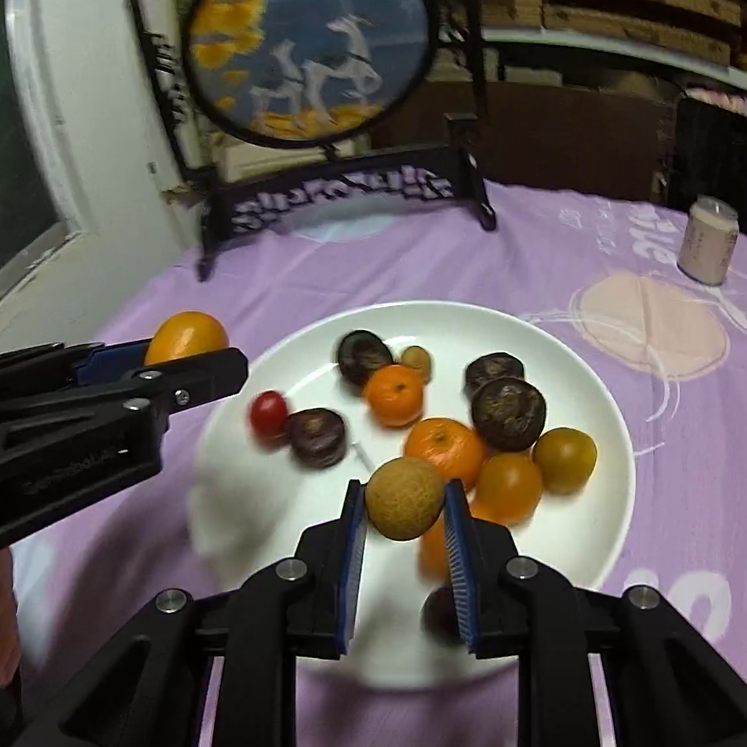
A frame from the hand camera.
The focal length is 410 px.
more remote of the small tan round fruit at pixel column 405, row 498 and the red cherry tomato at pixel column 270, row 412:
the red cherry tomato
the small tan round fruit at pixel column 405, row 498 measured width:
2.3 cm
the orange at pixel column 186, row 337 distance from lens:
13.8 cm
